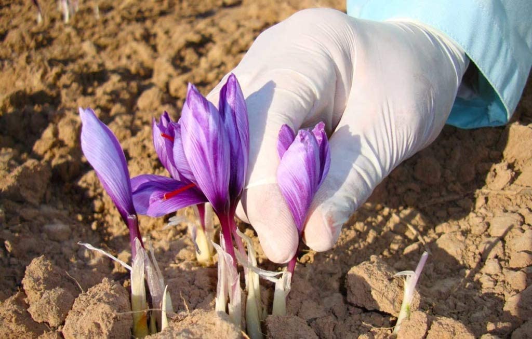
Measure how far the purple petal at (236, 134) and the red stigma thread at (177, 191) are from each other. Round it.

0.03 meters

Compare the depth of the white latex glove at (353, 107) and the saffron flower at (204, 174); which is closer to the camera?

The saffron flower

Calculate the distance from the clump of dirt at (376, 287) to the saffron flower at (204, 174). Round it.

0.08 meters

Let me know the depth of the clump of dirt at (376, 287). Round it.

0.30 meters

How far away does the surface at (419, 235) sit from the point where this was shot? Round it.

0.35 meters

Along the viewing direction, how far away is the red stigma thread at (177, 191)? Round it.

0.28 meters

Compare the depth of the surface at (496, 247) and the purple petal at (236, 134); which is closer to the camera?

The purple petal at (236, 134)

